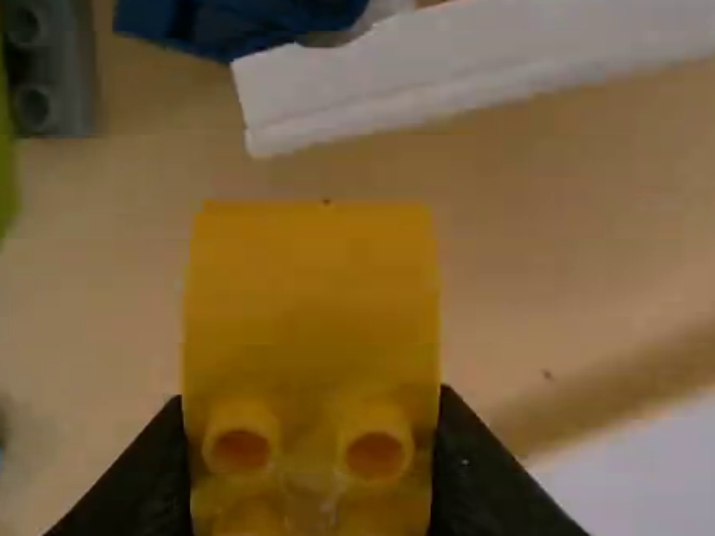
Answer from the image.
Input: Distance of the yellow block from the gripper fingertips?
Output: 2.2 cm
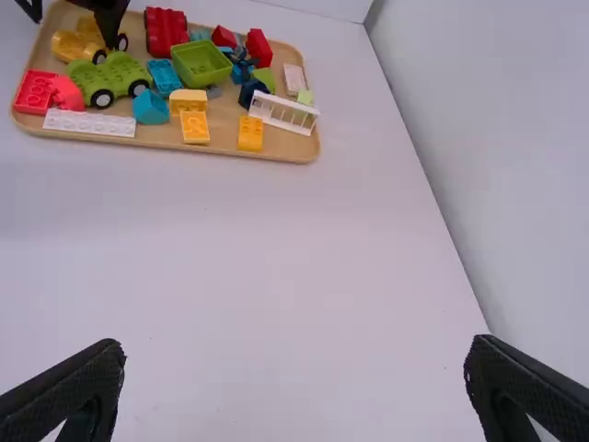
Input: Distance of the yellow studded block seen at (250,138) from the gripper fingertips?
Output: 41.4 cm
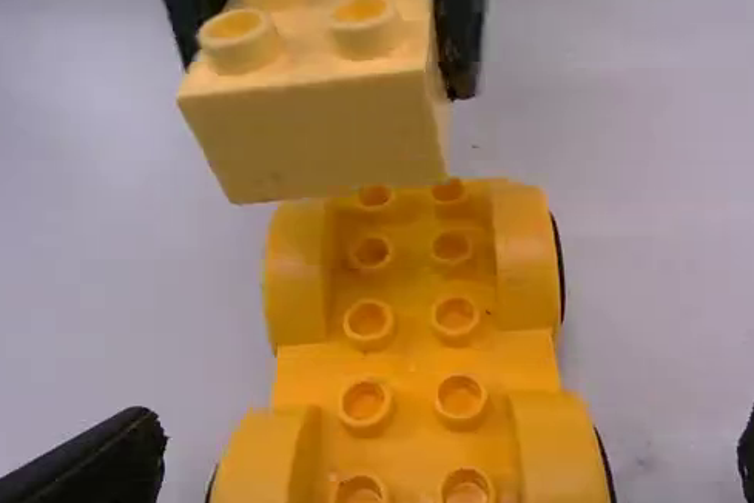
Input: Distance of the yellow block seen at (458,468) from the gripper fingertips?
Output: 0.5 cm
